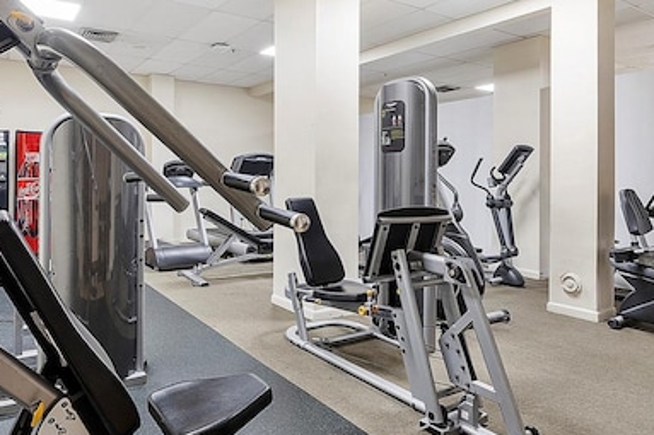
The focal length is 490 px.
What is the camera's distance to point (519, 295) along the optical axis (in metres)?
5.25

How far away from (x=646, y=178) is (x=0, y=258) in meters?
6.17

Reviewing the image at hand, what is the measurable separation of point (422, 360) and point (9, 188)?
609 cm

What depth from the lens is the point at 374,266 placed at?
2.50 meters

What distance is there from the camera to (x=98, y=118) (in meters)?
1.15

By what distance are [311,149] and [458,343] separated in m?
2.18

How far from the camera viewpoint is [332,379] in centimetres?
293

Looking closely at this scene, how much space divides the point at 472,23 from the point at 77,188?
4.42 m

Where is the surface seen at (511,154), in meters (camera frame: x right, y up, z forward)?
(1.97, 0.70, 5.59)

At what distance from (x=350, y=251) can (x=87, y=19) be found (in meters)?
3.75

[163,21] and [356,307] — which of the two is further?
[163,21]

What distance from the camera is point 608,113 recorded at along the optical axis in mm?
4396

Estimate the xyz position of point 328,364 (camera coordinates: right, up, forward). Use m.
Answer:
(-0.01, -0.90, 3.16)

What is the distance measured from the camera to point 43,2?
4.42m

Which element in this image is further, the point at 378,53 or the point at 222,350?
the point at 378,53

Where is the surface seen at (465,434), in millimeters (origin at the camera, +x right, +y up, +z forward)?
(597, -953, 2342)

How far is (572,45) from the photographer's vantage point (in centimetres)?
443

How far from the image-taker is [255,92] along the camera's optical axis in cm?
881

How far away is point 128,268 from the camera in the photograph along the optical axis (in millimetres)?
2548

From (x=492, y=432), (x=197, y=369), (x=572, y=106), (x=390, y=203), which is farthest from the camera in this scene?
(x=572, y=106)

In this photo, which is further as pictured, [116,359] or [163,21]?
[163,21]

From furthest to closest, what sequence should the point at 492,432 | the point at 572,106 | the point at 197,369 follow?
the point at 572,106 → the point at 197,369 → the point at 492,432

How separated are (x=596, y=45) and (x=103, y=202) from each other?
408cm
